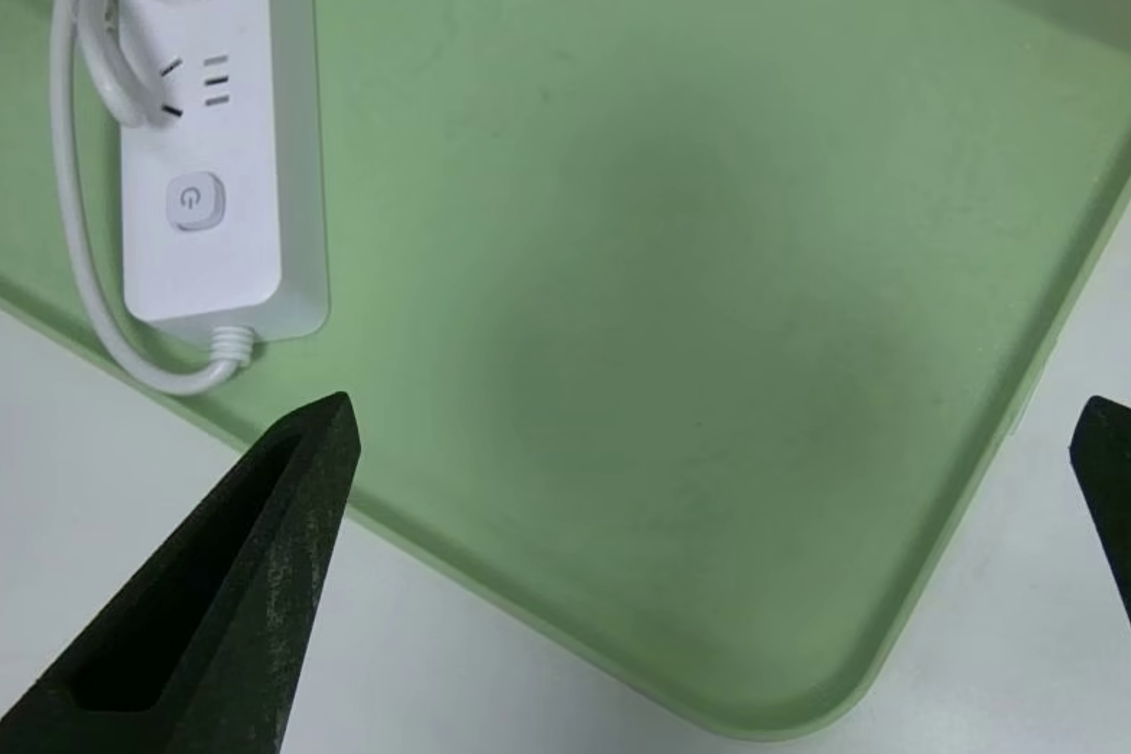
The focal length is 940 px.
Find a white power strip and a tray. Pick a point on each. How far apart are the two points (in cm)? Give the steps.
White power strip: at (223, 165), depth: about 26.5 cm
Tray: at (730, 176), depth: about 27.7 cm
Gap in the image plane: about 14.5 cm
Depth gap = 27.7 - 26.5 = 1.2 cm
Total distance = sqrt(gap in the image plane^2 + depth gap^2) = sqrt(14.5^2 + 1.2^2) = 14.5 cm
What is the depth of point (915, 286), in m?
0.265
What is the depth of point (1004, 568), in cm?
25.5
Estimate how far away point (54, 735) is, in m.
0.070
